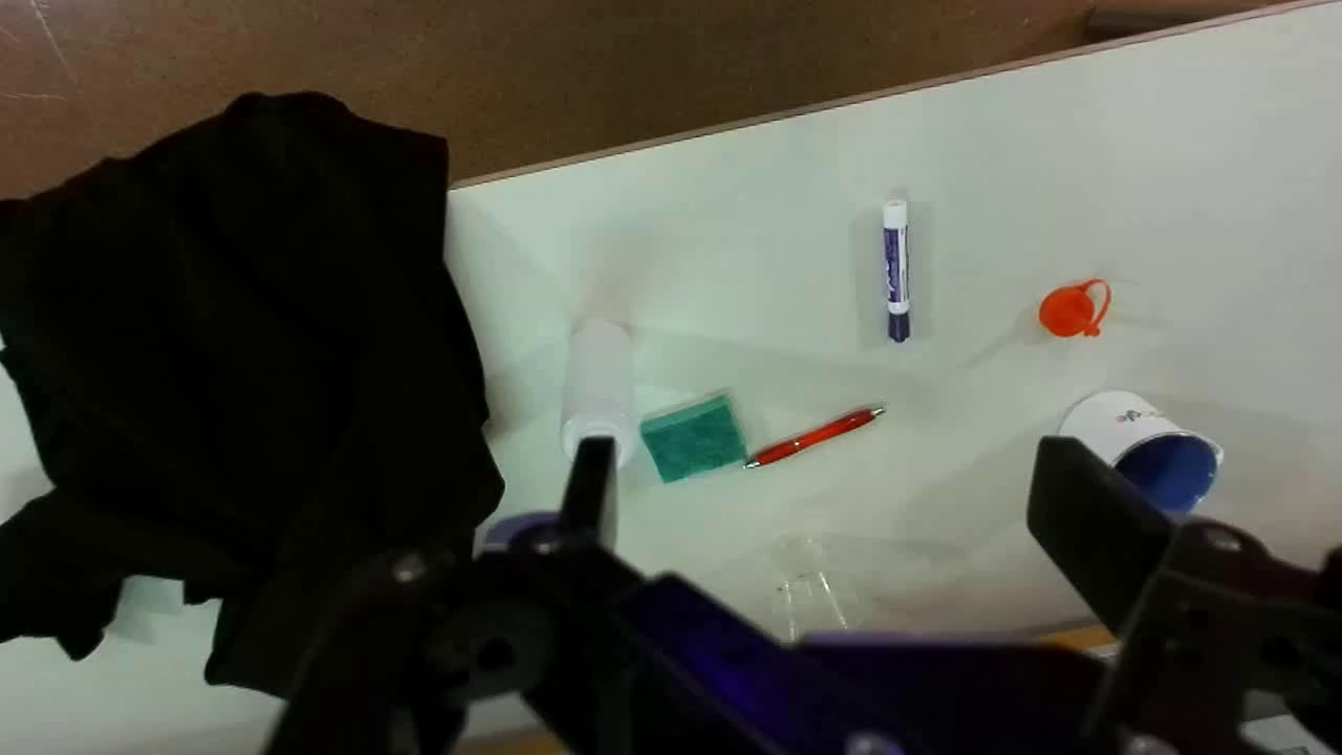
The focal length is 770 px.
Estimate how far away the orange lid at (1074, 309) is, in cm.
64.2
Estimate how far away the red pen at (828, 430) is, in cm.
69.8
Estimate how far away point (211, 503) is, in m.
0.60
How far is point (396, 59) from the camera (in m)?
1.21
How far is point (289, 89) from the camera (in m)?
1.22
